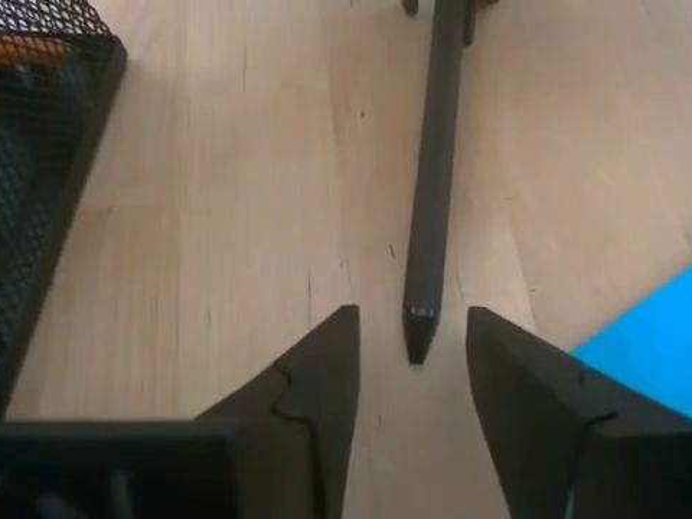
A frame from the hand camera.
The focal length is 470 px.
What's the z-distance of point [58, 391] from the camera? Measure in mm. 127 millimeters
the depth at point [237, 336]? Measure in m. 0.128 meters
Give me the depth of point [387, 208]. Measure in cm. 13.7 centimeters
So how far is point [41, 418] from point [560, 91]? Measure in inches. 7.0 inches
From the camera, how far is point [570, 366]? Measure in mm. 73 millimeters
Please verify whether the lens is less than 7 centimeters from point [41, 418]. no
